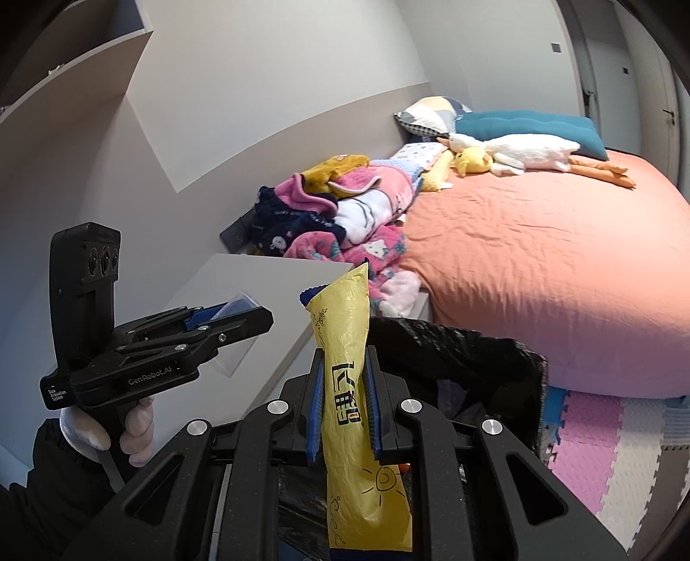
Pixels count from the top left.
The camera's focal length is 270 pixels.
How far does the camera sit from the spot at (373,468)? 0.083 m.
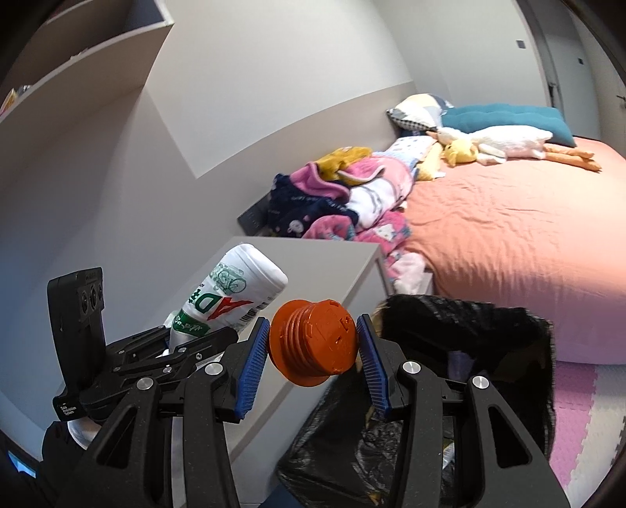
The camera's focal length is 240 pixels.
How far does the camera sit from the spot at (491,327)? 0.298 m.
